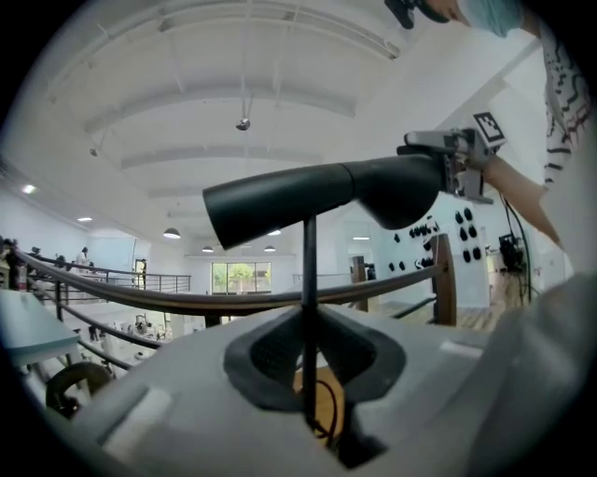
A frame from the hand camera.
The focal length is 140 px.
As seen in the photo, which lies farther from the camera: pixel x=383, y=266 or pixel x=410, y=233?
(A) pixel x=383, y=266
(B) pixel x=410, y=233
=> (A) pixel x=383, y=266
Which one's nearer, pixel x=354, y=144 or pixel x=388, y=265?
(A) pixel x=388, y=265
(B) pixel x=354, y=144
=> (B) pixel x=354, y=144
At what distance from the camera does pixel x=395, y=132 appear?
(A) 0.72 m
(B) 1.29 m
=> (B) 1.29 m
I'd like the distance from the camera to pixel x=385, y=125.
(A) 1.43 m
(B) 3.23 m
(C) 2.15 m
(D) 0.95 m
=> (A) 1.43 m
Would you say pixel x=276, y=167 lies more than 5 m from where the camera is?
(A) Yes
(B) No
=> (B) No
